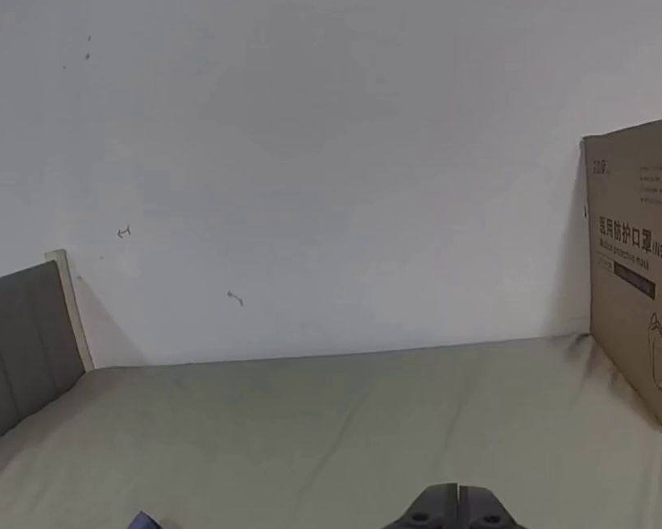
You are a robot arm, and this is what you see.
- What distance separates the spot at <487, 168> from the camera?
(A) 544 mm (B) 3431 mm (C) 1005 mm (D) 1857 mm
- (C) 1005 mm
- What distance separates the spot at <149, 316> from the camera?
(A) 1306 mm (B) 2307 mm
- (A) 1306 mm
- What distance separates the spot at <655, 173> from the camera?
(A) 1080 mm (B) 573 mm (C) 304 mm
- (B) 573 mm
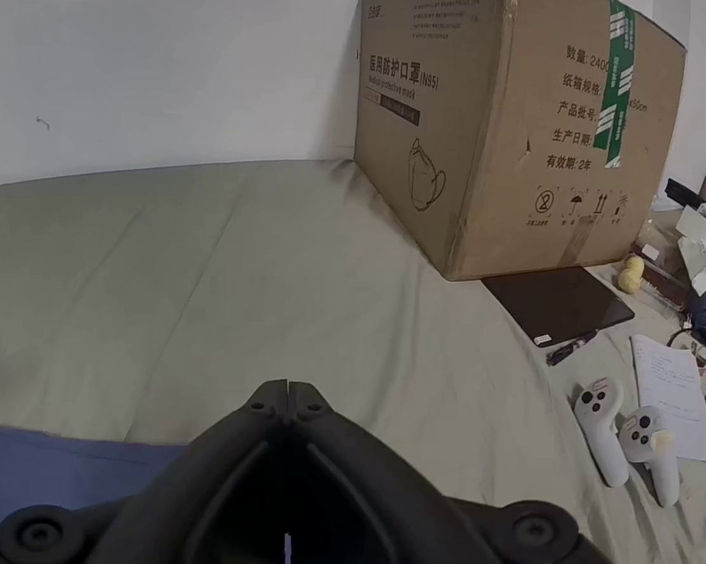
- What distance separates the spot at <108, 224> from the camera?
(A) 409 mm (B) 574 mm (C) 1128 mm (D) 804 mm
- (B) 574 mm
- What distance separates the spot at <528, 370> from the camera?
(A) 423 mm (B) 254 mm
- (A) 423 mm
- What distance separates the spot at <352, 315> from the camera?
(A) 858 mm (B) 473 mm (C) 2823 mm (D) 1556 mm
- (B) 473 mm
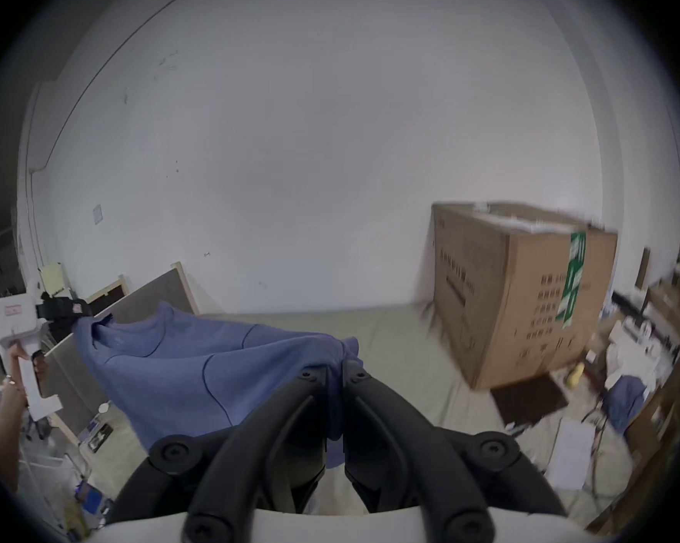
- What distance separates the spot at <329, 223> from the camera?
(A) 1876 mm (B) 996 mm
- (B) 996 mm
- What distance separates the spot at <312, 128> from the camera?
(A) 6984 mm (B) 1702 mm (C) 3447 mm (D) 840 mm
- (D) 840 mm
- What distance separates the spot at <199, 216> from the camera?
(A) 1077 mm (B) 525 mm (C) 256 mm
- (A) 1077 mm
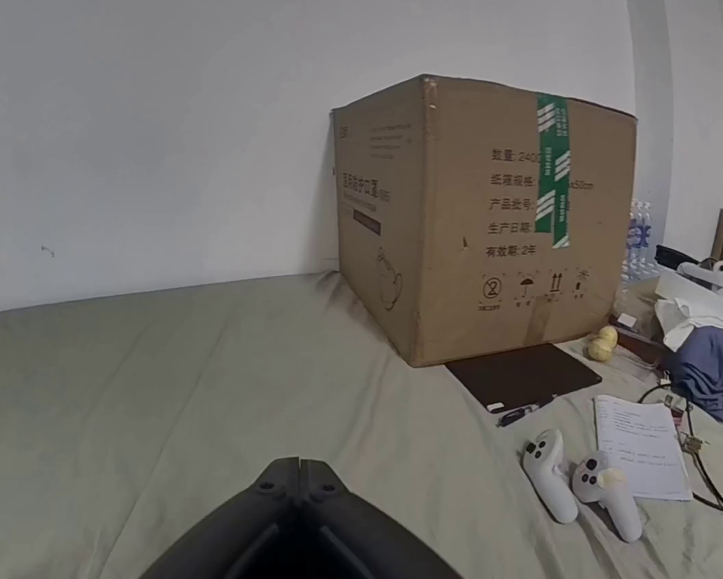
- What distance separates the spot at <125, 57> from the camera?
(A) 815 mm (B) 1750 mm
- (A) 815 mm
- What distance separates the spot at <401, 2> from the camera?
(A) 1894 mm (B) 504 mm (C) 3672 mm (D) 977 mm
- (D) 977 mm
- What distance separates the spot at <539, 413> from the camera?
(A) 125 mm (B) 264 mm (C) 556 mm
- (C) 556 mm
